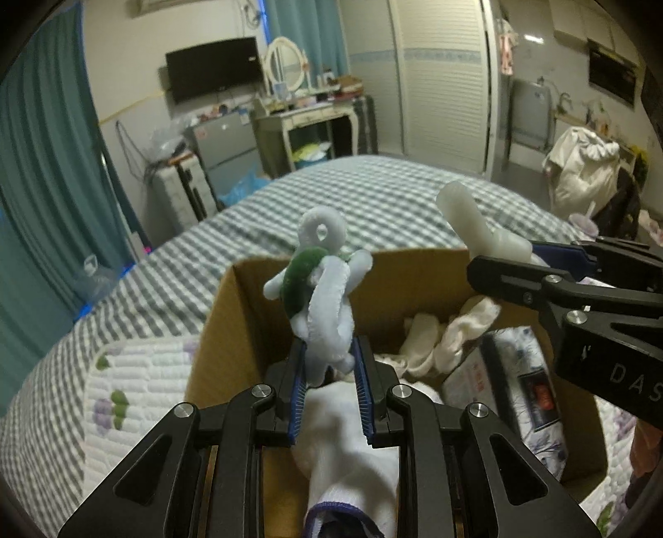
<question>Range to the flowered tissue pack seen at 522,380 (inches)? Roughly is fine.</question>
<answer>~4 in</answer>
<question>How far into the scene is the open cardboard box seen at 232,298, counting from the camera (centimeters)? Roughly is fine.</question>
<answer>~15 cm</answer>
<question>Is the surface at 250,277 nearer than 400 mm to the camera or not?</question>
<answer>yep</answer>
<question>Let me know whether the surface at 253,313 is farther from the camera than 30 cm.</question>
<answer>nope</answer>
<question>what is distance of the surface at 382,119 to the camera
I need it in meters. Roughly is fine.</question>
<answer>~2.10 m</answer>
